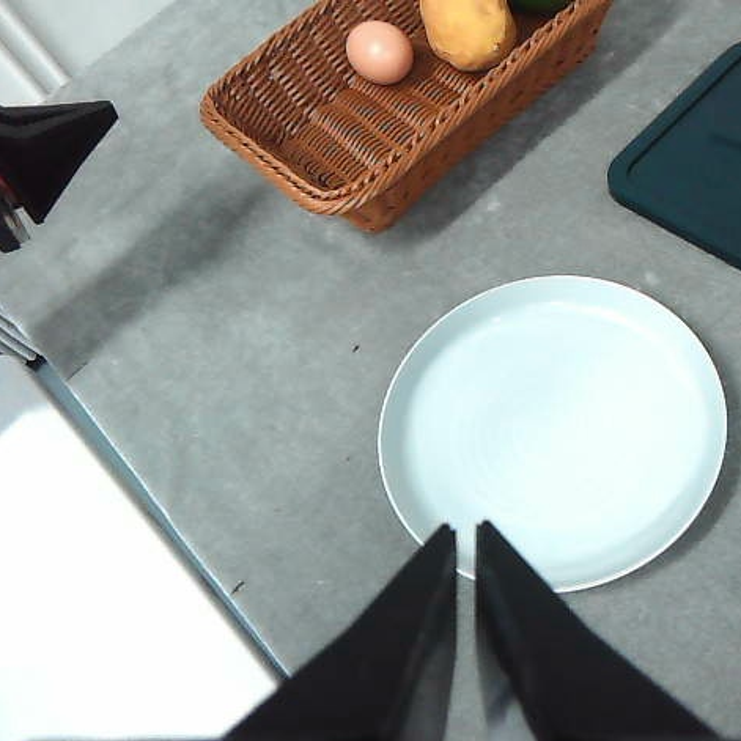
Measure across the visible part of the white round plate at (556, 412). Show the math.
Physical size ≈ 18.3 cm
Edge pixels: (384, 404), (721, 457)
Size in the image = √((721 − 384)² + (457 − 404)²) = 341 px
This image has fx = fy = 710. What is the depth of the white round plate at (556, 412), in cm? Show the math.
Distance = focal length × physical size ÷ size in the image = 710 × 18.3 ÷ 341 = 38.1 cm
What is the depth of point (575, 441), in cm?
38.1
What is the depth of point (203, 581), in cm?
40.5
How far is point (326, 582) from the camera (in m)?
0.381
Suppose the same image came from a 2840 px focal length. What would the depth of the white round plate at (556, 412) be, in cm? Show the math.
Distance = focal length × physical size ÷ size in the image = 2840 × 18.3 ÷ 341 = 152.4 cm
